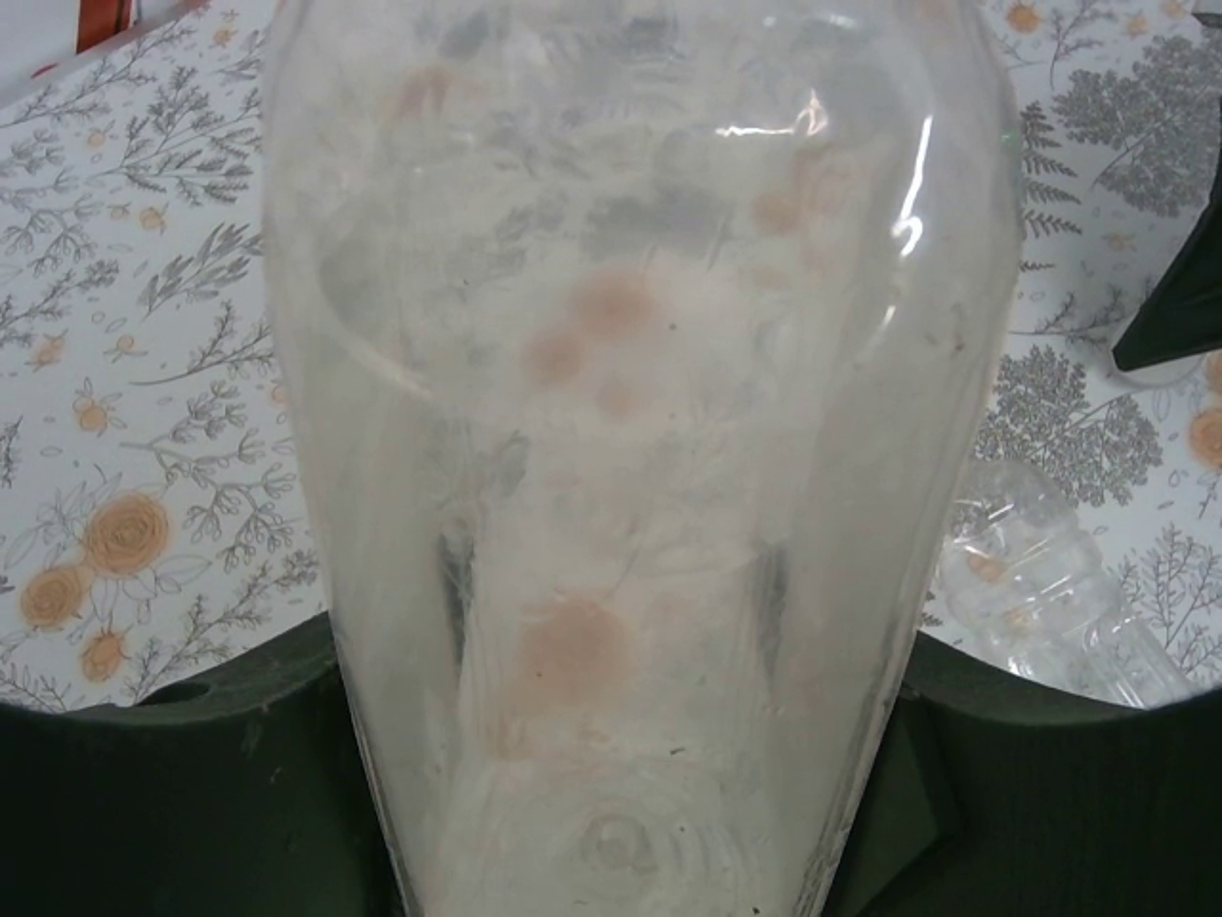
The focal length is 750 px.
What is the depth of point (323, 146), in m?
0.328
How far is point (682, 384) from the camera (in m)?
0.292
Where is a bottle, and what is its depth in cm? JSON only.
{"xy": [642, 277], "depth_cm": 30.1}
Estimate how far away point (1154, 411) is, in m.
0.372
